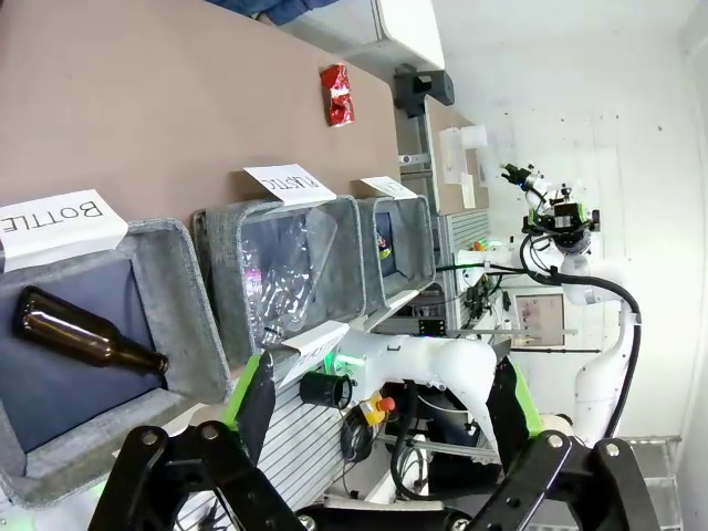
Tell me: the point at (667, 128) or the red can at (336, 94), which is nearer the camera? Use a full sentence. Measured from the camera, the closer of the point at (667, 128) and the red can at (336, 94) is the red can at (336, 94).
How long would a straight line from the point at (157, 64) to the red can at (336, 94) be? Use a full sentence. The red can at (336, 94) lies at a distance from the point at (157, 64) of about 1.3 ft.
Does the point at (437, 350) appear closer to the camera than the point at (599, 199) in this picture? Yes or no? Yes.
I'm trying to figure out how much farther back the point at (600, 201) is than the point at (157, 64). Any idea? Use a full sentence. Depth-wise, the point at (600, 201) exceeds the point at (157, 64) by 7.7 ft.
